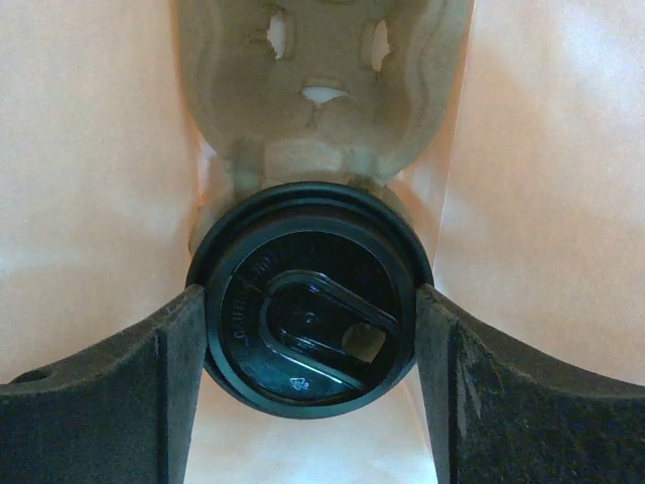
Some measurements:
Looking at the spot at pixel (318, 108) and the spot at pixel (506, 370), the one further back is the spot at pixel (318, 108).
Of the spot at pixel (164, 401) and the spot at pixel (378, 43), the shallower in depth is the spot at pixel (164, 401).
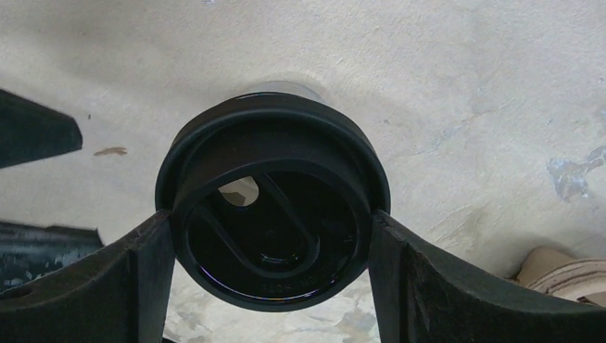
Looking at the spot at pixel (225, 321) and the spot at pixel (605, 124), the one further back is the spot at pixel (225, 321).
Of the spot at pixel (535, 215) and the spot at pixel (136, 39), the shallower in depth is the spot at pixel (136, 39).
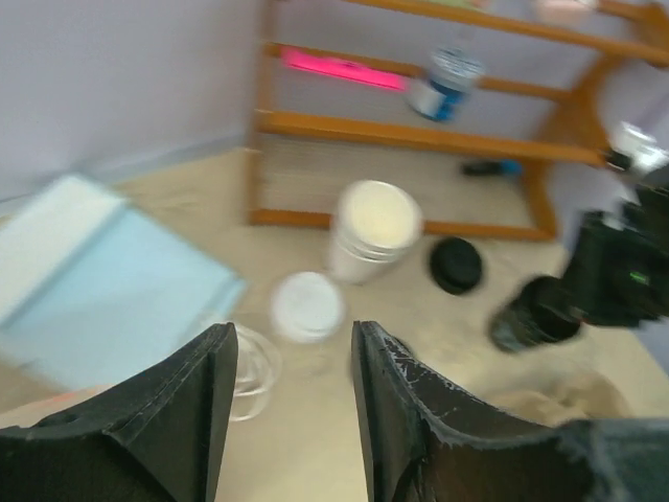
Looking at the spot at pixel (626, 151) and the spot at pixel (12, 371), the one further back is the spot at pixel (12, 371).
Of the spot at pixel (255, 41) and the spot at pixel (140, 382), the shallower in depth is the spot at pixel (140, 382).
